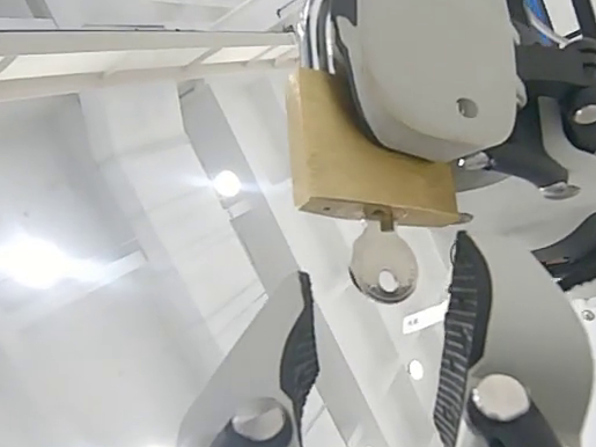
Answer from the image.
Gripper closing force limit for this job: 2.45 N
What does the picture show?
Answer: Two gripper fingers point up toward a brass-coloured padlock with a key in it, held by another robotic gripper under a bright white ceiling.
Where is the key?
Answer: The key is in the keyhole on the bottom of the padlock.
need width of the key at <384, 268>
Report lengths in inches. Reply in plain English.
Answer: Best guess: 0.7 inches.
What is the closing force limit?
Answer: 2.45 N
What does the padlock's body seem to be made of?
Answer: It seems to be made of brass or a similar gold-coloured metal.
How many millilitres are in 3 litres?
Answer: 3000 millilitres
